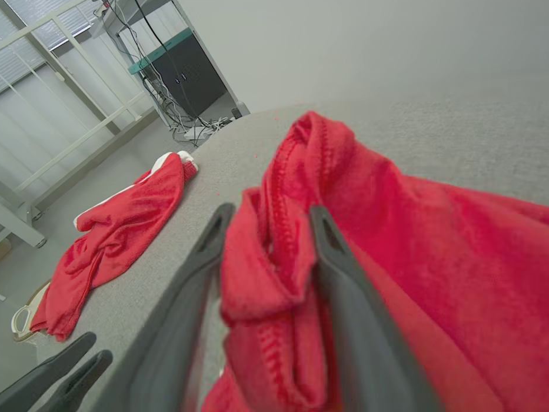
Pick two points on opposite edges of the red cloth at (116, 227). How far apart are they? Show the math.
Real size ≈ 27.6 cm
Opposite edges: (31, 324), (179, 156)
Size in pixels = √((179 − 31)² + (324 − 156)²) = 224 px
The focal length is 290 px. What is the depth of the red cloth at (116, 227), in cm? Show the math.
Distance = focal length × real size / size in pixels = 290 × 27.6 / 224 = 35.7 cm
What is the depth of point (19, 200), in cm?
234.8
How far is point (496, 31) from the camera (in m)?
0.455
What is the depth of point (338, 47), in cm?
65.6
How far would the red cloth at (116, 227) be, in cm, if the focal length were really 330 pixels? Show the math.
Distance = focal length × real size / size in pixels = 330 × 27.6 / 224 = 40.7 cm
